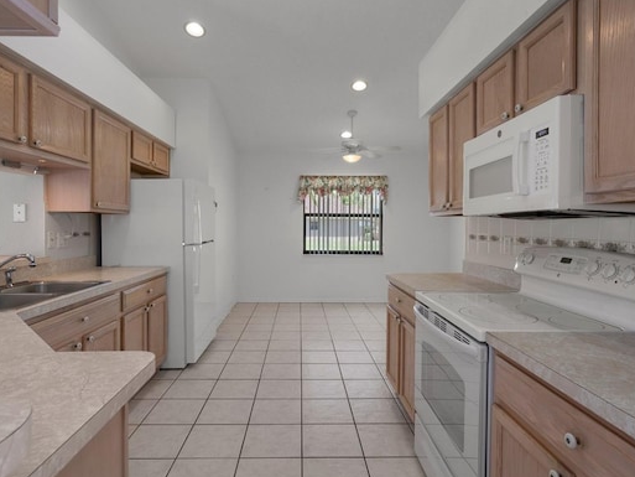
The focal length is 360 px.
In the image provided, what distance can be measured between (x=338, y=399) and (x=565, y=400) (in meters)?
1.93

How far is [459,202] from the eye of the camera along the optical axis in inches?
87.5

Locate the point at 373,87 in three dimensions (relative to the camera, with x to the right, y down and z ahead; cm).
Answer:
(61, -166, 393)

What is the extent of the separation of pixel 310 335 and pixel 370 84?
2.89 m

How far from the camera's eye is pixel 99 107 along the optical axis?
8.32ft

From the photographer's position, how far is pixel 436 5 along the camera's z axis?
278cm

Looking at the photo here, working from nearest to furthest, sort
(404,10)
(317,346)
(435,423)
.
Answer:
(435,423) < (404,10) < (317,346)

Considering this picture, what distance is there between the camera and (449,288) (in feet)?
7.04

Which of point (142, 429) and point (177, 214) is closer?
point (142, 429)

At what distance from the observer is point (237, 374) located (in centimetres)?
304

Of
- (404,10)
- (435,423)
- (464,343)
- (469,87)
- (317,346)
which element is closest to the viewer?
(464,343)

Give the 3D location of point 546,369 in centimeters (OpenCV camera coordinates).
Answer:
(61, 35, 98)

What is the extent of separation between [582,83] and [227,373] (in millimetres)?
2988

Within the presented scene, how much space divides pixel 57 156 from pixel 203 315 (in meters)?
1.83

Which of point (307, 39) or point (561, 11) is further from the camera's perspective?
point (307, 39)

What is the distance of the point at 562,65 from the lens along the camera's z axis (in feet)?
4.50

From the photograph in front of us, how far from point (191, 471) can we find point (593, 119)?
234 centimetres

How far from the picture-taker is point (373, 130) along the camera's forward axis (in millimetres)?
5033

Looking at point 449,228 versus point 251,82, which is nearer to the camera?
point 251,82

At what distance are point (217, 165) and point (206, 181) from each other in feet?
1.78

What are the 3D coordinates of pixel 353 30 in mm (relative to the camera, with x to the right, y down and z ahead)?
(305, -1789, 3061)

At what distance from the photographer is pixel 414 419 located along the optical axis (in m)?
2.10

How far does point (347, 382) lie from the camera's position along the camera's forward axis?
116 inches
